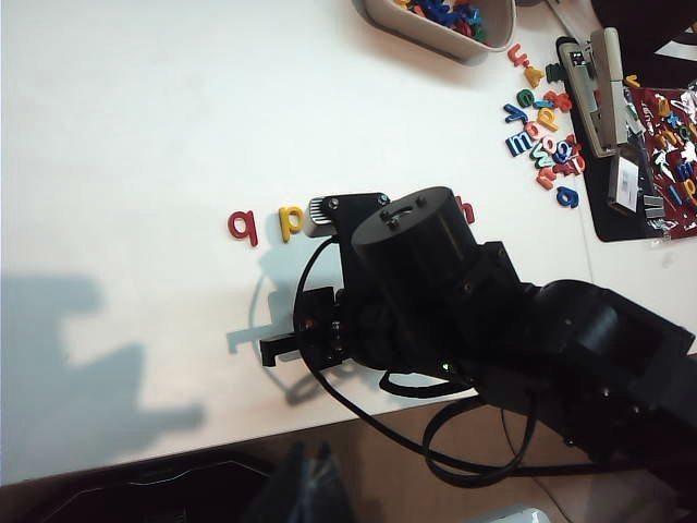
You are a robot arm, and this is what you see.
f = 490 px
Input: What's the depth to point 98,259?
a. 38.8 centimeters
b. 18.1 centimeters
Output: a.
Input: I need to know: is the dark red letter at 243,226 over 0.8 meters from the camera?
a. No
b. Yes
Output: a.
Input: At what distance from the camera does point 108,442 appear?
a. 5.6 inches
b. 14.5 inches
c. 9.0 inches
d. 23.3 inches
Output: b.
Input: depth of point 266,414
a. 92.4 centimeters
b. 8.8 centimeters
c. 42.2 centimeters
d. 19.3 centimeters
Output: c.
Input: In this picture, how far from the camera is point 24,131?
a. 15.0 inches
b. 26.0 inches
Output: a.
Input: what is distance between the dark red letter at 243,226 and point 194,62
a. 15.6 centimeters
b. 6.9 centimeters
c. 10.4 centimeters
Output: a.
